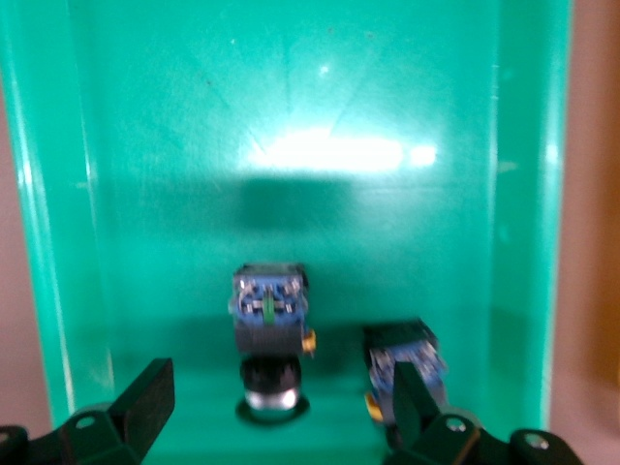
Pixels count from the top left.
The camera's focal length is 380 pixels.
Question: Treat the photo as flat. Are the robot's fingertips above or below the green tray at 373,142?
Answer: Below.

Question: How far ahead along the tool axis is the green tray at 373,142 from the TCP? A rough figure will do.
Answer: About 0.04 metres.

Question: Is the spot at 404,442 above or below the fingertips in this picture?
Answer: Below.

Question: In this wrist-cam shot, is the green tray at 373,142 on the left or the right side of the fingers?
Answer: Right.

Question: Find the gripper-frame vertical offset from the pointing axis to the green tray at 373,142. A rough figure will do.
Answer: Up: 0.10 metres.

